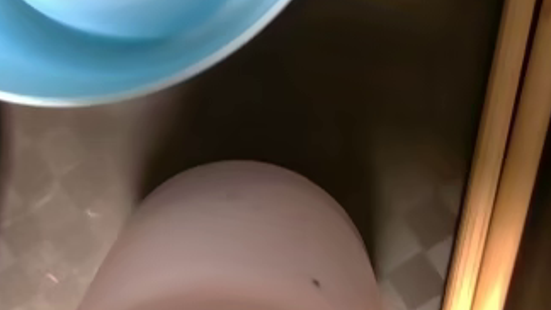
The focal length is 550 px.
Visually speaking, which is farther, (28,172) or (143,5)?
(28,172)

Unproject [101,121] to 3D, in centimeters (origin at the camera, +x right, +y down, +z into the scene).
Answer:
(-5.0, -1.0, 15.4)

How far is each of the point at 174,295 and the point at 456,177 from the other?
0.341ft

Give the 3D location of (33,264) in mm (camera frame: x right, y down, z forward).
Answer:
(-72, 33, 155)

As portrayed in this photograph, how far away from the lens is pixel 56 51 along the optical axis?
0.440 ft

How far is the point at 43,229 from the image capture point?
6.09 inches

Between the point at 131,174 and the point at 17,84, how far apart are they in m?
0.051

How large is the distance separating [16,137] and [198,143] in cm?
5.4

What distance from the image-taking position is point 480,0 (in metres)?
0.157

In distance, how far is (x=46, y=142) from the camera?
0.504 feet

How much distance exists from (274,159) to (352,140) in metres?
0.022

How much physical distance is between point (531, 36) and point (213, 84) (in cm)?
8.3

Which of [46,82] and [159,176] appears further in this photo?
[159,176]

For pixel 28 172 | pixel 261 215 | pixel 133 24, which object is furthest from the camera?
pixel 28 172

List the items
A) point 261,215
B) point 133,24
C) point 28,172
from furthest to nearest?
1. point 28,172
2. point 133,24
3. point 261,215

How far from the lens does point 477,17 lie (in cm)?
15.7

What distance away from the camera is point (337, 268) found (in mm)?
100

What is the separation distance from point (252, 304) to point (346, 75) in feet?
0.305

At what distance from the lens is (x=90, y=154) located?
0.154 m

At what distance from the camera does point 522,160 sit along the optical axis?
0.154 metres

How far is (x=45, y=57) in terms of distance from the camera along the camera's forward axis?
0.129 meters

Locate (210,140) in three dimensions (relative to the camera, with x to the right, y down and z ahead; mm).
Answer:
(-19, -4, 156)

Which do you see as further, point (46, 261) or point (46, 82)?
point (46, 261)
